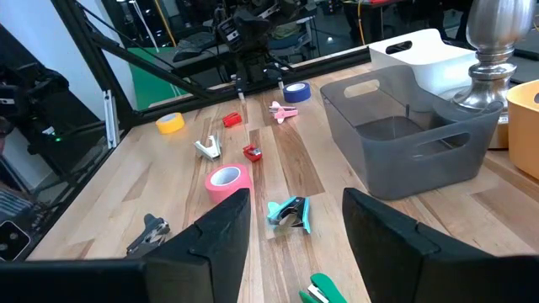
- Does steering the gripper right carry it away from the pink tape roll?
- Yep.
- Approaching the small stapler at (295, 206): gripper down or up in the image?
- Down.
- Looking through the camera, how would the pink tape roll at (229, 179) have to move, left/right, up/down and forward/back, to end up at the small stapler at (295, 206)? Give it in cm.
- Right by 8.7cm, down by 2.2cm, back by 7.8cm.
